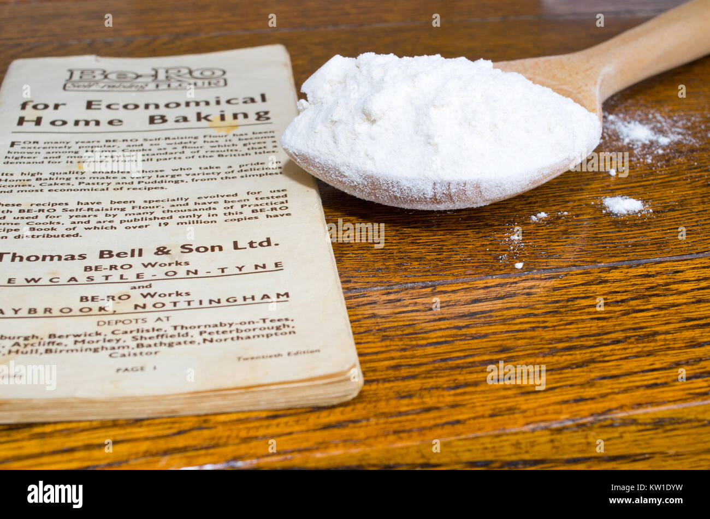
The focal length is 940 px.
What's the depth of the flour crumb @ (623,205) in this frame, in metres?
0.305 metres
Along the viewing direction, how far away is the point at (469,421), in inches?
9.5 inches
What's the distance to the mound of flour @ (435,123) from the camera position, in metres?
0.277 metres
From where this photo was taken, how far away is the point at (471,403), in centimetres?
24.4 centimetres
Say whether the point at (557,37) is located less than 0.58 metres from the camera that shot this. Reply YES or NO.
YES
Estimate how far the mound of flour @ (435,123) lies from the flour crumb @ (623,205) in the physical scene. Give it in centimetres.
7.3 centimetres
